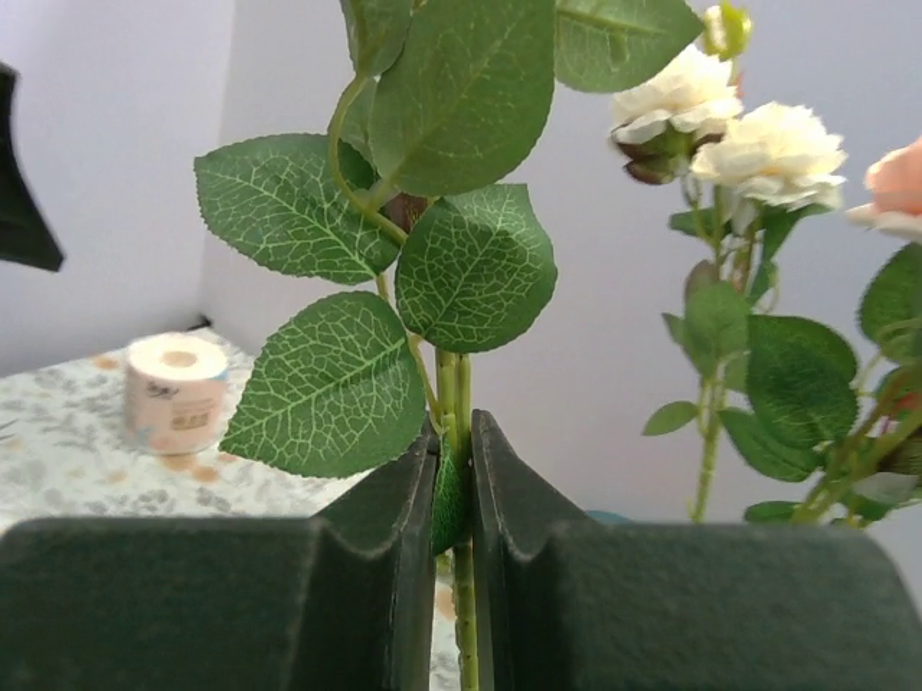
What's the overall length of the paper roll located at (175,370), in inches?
I'd put the paper roll located at (175,370) at 5.6 in.
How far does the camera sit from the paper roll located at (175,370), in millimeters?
Approximately 631 mm.
